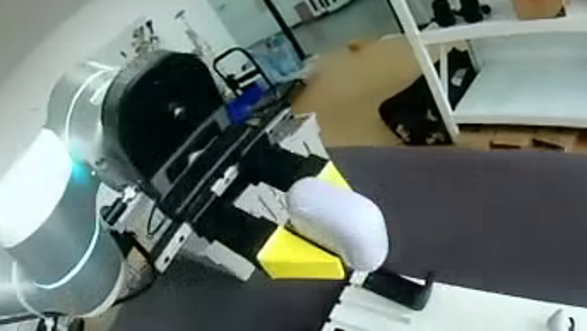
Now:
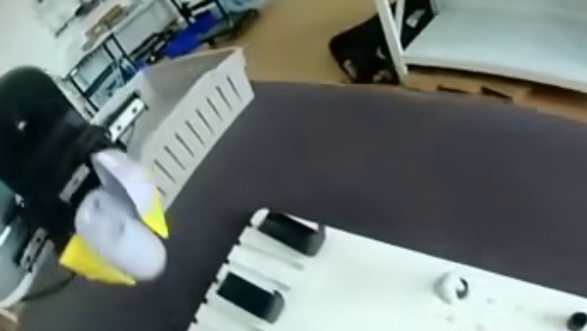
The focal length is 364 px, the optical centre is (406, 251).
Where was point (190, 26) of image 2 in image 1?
[239, 98]
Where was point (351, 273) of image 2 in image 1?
[460, 322]
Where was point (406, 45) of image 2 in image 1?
[455, 105]
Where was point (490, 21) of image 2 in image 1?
[530, 72]
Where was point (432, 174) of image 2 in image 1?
[522, 225]
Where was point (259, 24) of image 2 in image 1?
[306, 94]
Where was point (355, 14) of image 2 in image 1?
[398, 79]
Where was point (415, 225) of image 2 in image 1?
[514, 274]
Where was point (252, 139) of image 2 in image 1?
hidden
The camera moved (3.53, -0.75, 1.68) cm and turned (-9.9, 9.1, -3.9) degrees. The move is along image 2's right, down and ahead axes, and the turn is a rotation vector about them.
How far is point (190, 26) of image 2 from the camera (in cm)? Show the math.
Match in image 1: (239, 98)
Lens distortion: too large to triangulate
Depth ≈ 238.3 cm
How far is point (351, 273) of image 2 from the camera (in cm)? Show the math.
Match in image 1: (460, 322)
Lens distortion: small
With the camera's turn undone = (460, 322) rotated by (9.9, -9.1, 3.9) degrees = (399, 259)
Shift in x = 399 − 351 = 48 px
Pixels from centre = 399 − 406 = -7 px
Depth = (focal length × move right − pixels from centre × move ahead) / shift = (364 × 3.53 − (-7) × 1.68) / 48 = (1284.92 − (-11.76)) / 48 = 1296.68 / 48 = 27.0 cm
